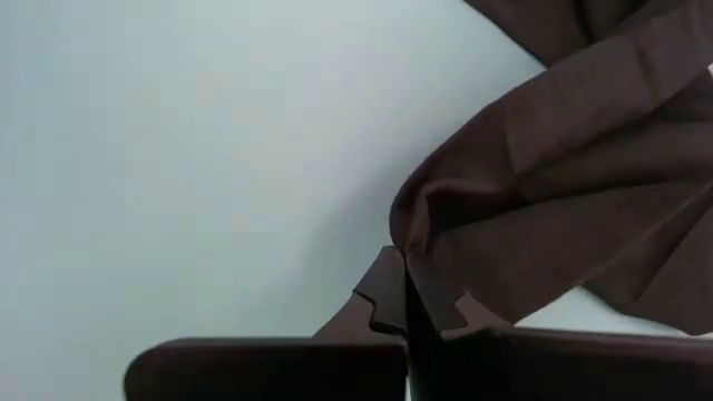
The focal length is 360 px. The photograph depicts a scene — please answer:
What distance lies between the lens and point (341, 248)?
170mm

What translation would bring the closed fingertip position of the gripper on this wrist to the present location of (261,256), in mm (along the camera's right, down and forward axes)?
(-54, 5, 49)

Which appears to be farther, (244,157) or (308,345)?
(244,157)

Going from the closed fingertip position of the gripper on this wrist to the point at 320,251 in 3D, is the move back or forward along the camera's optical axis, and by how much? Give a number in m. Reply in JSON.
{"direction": "forward", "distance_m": 0.057}

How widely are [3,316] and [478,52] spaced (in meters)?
0.253

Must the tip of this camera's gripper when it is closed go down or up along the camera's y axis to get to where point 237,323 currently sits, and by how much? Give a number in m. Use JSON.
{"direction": "down", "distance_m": 0.032}

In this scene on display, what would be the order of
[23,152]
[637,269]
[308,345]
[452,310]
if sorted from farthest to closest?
[637,269], [23,152], [452,310], [308,345]

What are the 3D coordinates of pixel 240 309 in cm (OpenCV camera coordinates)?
(-5.1, 4.5, 15.1)

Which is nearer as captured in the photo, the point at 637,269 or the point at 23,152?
the point at 23,152

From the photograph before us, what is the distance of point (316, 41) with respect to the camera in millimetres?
186

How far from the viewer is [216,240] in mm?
154

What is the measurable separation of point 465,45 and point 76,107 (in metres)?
0.199

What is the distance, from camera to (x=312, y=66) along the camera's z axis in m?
0.183

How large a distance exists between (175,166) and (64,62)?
0.198 ft

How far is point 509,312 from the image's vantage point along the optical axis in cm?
17.1

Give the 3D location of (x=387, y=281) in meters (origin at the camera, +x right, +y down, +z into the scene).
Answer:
(0.006, 0.017, 0.080)

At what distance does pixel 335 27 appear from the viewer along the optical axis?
0.629 feet

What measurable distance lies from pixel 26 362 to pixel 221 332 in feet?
0.212

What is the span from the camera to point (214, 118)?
16.3cm

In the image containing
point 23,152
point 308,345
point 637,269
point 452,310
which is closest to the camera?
point 308,345

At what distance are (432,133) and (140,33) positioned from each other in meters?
0.146

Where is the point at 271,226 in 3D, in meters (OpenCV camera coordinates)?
(-0.040, 0.011, 0.162)

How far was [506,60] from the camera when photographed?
0.221m

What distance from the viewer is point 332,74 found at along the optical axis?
0.186 m

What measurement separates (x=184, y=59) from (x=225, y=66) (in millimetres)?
18

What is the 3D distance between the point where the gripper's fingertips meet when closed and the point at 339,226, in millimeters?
66

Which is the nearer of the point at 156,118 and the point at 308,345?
the point at 308,345
